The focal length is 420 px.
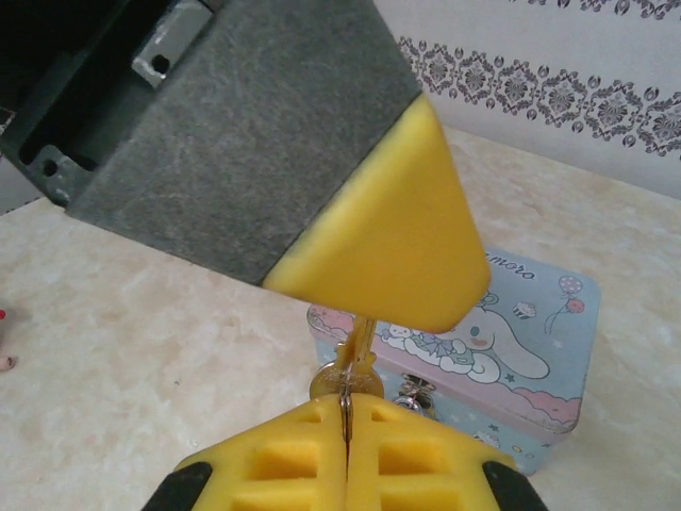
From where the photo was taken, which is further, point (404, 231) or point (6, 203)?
point (6, 203)

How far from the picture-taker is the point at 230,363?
0.349 metres

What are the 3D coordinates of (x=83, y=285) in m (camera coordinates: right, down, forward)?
(-0.263, 0.026, 0.424)

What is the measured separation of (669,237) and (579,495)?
12.04 inches

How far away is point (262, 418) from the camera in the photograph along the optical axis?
0.313 m

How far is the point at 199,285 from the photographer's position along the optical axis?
41.6 centimetres

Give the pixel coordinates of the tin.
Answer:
(511, 319)

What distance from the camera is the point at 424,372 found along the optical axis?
251 millimetres

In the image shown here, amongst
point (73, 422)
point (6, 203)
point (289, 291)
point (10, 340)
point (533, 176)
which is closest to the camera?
point (289, 291)

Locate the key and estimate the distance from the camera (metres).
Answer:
(358,357), 0.096 metres

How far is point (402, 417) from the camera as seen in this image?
0.079 metres

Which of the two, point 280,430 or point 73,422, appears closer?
point 280,430

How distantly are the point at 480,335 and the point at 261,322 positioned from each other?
0.645 ft

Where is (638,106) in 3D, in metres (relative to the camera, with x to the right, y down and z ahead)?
(0.339, -0.174, 0.470)

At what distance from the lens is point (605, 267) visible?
0.405m

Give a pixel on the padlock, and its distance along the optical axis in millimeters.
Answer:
[413, 398], 270 millimeters

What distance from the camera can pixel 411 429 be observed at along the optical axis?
7.4cm

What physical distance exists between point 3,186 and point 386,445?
2.265 feet

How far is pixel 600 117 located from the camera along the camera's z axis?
501 mm

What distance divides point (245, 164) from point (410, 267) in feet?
0.097
